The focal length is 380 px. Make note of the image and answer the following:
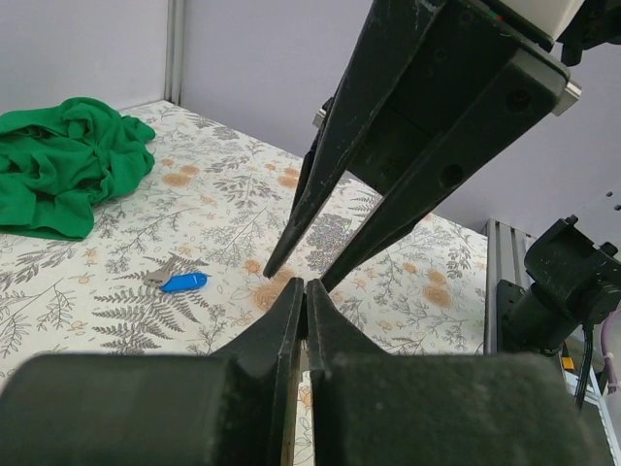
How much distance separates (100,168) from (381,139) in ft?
1.397

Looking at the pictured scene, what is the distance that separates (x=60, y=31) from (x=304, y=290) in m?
0.676

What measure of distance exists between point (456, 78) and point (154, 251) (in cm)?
37.7

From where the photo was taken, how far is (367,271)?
19.45 inches

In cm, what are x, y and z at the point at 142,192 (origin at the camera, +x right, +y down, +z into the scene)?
(-23.1, -6.1, 50.8)

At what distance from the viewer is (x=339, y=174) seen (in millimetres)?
150

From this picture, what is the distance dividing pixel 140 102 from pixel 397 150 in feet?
2.542

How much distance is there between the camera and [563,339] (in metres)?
0.423

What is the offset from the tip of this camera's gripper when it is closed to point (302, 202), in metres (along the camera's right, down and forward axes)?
(-0.001, -0.033, 0.004)

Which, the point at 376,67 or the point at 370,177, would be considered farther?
the point at 370,177

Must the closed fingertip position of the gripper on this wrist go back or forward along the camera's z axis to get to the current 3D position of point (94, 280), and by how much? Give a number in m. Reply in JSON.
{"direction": "forward", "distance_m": 0.221}

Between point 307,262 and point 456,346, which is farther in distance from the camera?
point 307,262

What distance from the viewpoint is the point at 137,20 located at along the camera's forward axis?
691mm

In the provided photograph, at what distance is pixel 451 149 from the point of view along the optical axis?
136mm

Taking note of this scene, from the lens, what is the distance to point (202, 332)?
35.3cm

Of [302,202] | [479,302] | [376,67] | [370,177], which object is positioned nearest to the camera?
[376,67]

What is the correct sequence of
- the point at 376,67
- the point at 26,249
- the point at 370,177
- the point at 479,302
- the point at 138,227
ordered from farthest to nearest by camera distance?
the point at 479,302 > the point at 138,227 > the point at 26,249 > the point at 370,177 > the point at 376,67

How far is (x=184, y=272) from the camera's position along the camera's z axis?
0.410 meters

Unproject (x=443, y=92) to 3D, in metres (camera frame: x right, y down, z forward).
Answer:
(0.048, -0.053, 0.138)

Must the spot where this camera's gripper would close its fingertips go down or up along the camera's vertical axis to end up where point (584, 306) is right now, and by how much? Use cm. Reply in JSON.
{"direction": "down", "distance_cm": 4.9}

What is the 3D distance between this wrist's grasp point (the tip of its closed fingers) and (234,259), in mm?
311

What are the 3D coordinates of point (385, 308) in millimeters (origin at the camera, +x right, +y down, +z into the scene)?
(86, 83, 446)

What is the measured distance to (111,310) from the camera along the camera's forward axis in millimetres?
347

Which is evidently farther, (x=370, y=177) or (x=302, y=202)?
(x=370, y=177)

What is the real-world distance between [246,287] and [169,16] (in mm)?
639

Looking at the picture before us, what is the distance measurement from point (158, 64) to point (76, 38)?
197 millimetres

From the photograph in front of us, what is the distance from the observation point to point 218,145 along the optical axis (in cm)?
68.9
